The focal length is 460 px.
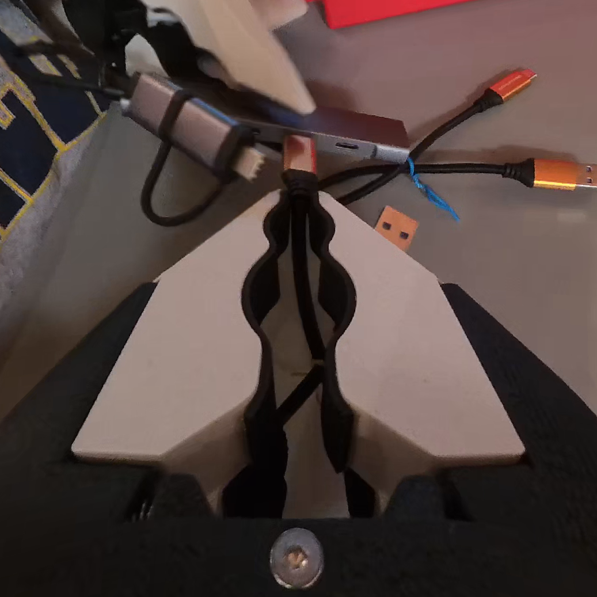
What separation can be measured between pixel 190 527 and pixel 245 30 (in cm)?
14.9

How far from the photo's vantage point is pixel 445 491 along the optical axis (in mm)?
65

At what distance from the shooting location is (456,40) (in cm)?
26.0

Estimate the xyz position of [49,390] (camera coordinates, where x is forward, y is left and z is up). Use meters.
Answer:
(0.076, 0.039, -0.014)

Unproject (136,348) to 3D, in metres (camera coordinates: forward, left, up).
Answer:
(0.083, 0.028, -0.008)

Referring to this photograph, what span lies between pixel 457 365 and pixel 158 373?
0.163 feet

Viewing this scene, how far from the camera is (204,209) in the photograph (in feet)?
0.801

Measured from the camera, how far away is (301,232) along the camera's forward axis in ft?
0.479

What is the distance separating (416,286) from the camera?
0.095 meters

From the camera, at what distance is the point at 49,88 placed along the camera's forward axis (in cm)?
24.9

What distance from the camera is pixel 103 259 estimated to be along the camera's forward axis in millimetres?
244

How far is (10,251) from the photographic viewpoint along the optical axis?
241 mm

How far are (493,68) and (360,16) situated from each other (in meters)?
0.090

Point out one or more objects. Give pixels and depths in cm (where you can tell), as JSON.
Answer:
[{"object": "hub", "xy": [323, 136], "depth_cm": 15.1}, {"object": "cable", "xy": [295, 258]}]

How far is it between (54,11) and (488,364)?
317 millimetres
